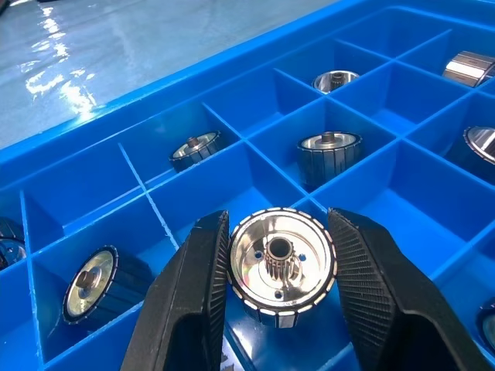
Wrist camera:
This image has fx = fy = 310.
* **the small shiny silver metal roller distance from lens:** 92 mm
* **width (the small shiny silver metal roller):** 35 mm
